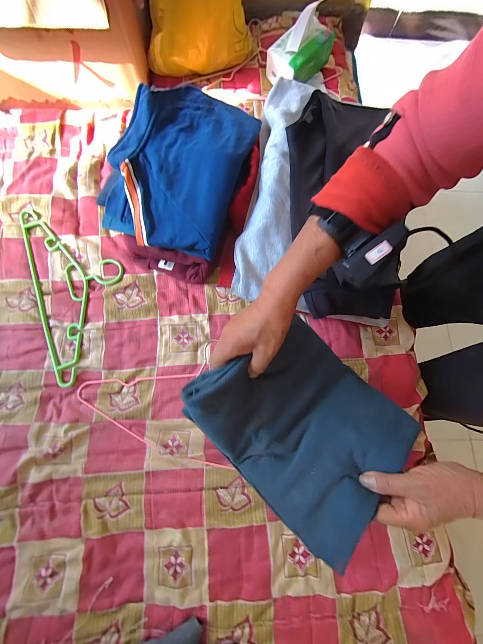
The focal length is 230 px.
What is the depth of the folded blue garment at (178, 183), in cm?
44.1
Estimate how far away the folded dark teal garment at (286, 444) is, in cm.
30.8
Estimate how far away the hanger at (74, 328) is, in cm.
47.2
